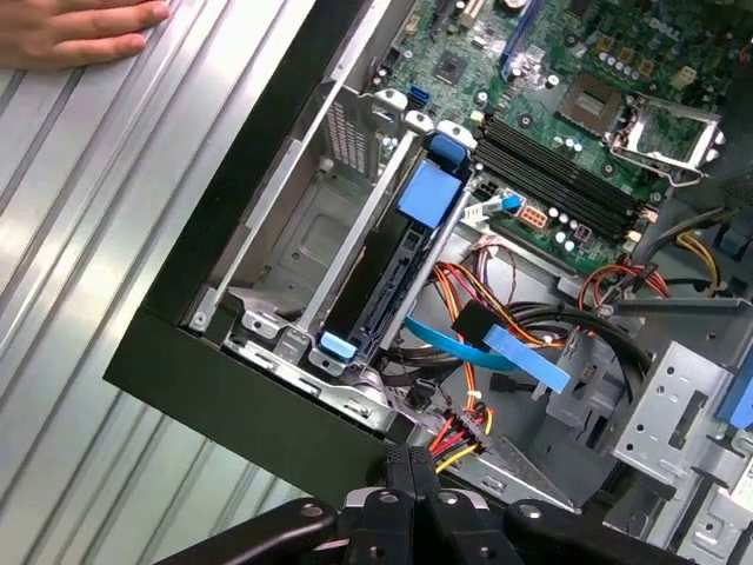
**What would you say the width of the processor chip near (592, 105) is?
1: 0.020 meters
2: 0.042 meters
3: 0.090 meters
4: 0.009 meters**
2

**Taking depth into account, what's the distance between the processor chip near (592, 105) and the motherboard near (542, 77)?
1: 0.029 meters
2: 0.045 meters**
2

